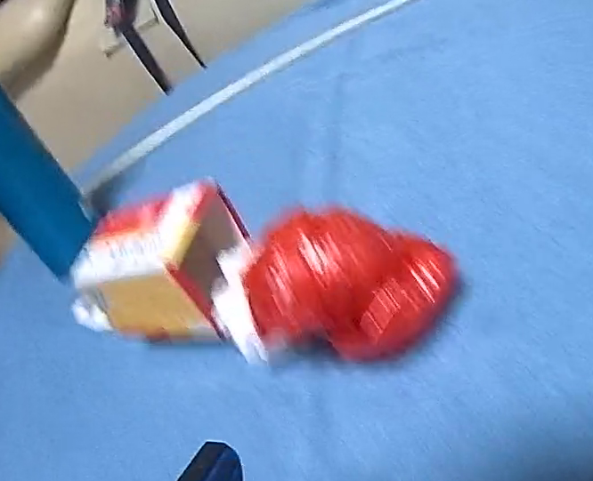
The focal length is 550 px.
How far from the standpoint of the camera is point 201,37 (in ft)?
2.416

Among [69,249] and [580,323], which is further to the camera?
[69,249]

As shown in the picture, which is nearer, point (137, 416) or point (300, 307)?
point (300, 307)

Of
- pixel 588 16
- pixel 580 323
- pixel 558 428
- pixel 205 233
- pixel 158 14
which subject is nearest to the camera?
pixel 558 428

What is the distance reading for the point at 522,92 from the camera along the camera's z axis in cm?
31.2

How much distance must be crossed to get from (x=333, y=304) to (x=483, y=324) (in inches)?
2.43

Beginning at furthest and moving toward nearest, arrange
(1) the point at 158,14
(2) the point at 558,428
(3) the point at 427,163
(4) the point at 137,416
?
(1) the point at 158,14
(3) the point at 427,163
(4) the point at 137,416
(2) the point at 558,428

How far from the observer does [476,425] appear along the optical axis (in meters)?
0.175

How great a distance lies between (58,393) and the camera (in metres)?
0.322

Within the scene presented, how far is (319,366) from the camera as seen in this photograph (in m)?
0.231

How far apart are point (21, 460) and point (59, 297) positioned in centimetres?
15.1

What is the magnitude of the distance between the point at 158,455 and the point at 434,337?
14.0 cm

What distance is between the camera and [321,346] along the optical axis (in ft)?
0.784

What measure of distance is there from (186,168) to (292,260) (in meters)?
0.292

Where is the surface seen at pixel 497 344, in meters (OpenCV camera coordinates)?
(0.075, 0.039, 0.194)

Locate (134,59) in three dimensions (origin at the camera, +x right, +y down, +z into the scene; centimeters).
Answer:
(-25.1, -27.0, 76.9)

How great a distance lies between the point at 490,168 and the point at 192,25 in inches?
23.01

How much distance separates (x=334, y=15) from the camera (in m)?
0.587

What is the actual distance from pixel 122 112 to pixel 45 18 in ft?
0.689

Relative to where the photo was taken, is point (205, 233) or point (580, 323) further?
point (205, 233)

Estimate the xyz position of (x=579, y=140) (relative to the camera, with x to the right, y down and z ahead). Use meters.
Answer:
(0.144, -0.055, 0.256)

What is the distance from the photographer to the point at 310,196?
33.2 cm

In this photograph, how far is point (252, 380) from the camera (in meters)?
0.245
